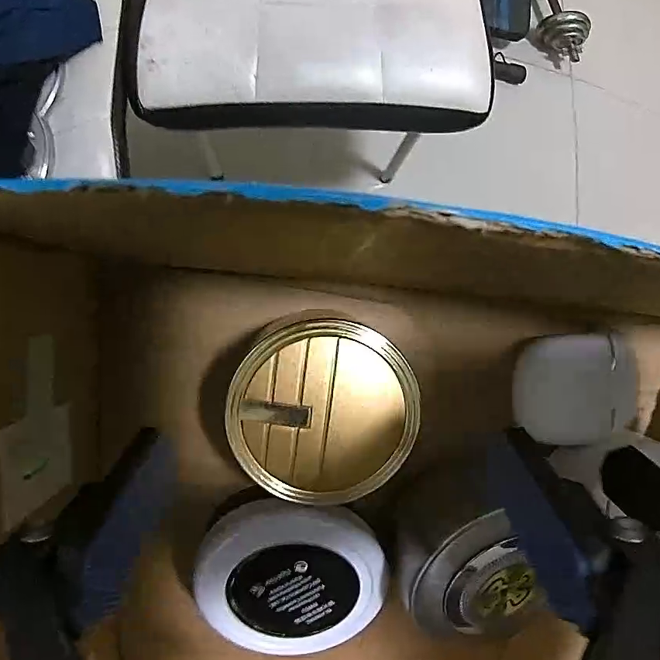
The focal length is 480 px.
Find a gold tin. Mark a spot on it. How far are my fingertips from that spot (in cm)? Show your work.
Where the fingertips would meet: pixel (328, 423), depth ≈ 13.1 cm
Gold tin: pixel (323, 423), depth ≈ 14.3 cm
Ahead = object depth − fingertip depth = 14.3 − 13.1 = 1.2 cm
Right of the fingertips ≈ -0.2 cm
Down from the fingertips ≈ 0.3 cm
Total distance = √(ahead² + right² + down²) = √(1.2² + (-0.2)² + 0.3²) = 1.3 cm
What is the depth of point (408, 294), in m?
0.174
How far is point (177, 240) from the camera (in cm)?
10.4
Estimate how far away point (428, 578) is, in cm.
13.2
